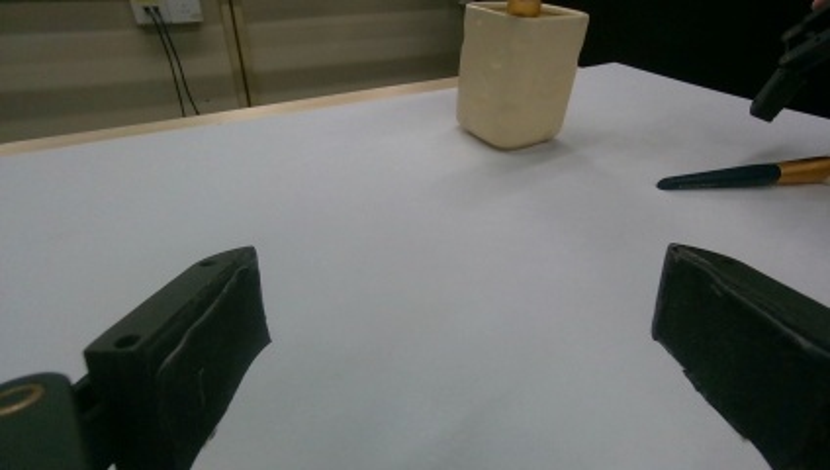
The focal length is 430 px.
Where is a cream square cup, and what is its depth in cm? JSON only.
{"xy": [519, 51], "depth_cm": 32.4}
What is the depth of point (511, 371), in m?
0.188
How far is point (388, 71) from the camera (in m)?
1.693
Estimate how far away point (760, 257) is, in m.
0.266
